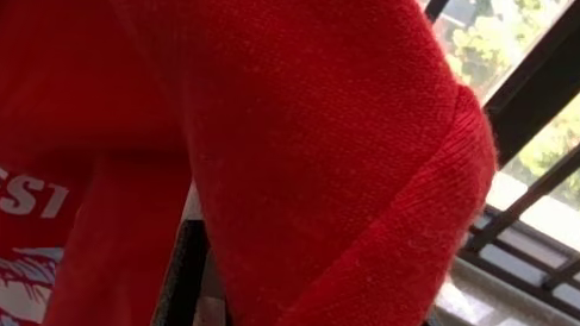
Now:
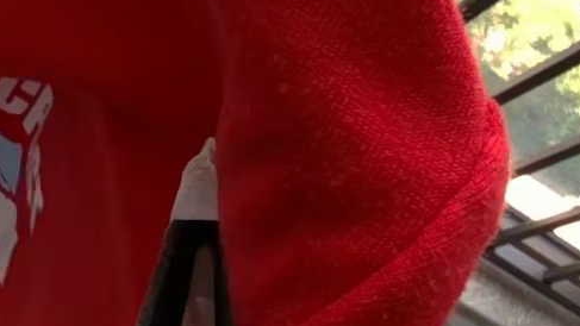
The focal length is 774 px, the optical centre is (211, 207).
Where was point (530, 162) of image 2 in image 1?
out of view
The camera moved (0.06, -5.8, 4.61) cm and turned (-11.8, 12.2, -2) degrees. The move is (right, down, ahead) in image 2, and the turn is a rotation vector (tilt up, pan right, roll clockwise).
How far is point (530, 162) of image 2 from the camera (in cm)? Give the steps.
Same point in image 1: out of view, so can't triangulate
Depth by eye ≈ 110.3 cm
